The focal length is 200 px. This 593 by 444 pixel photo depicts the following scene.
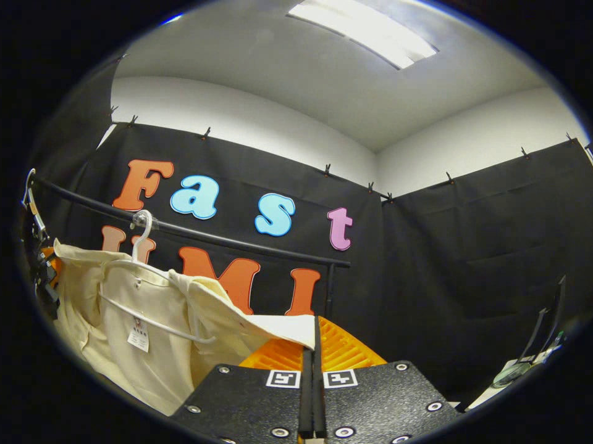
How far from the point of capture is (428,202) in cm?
124.1

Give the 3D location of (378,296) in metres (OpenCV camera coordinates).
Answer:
(0.561, 0.587, 1.179)

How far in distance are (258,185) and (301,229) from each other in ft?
1.26

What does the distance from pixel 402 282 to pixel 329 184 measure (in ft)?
3.08

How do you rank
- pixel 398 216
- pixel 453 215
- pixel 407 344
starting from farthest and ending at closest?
pixel 398 216, pixel 453 215, pixel 407 344

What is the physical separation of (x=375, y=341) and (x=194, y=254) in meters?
1.26

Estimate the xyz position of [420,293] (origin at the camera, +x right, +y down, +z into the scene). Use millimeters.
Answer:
(765, 504, 975)

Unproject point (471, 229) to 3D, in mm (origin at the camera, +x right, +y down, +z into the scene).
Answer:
(1050, 45, 838)

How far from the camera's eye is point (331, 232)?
1210 millimetres

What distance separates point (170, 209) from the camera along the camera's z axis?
2.772 feet

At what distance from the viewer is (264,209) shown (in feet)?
3.54

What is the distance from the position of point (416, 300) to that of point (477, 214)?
73.7cm

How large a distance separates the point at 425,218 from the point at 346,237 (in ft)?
2.04

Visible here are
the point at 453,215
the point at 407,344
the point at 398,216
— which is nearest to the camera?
the point at 407,344

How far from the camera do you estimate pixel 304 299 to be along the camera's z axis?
3.232 feet

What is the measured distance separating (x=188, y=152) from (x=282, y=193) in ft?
2.17

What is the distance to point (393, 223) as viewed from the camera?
1430 mm

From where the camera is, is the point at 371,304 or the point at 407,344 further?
the point at 371,304

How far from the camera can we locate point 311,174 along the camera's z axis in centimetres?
135.5

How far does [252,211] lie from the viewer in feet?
3.44

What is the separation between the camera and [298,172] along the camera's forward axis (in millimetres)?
1307

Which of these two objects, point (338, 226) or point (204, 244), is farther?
point (338, 226)
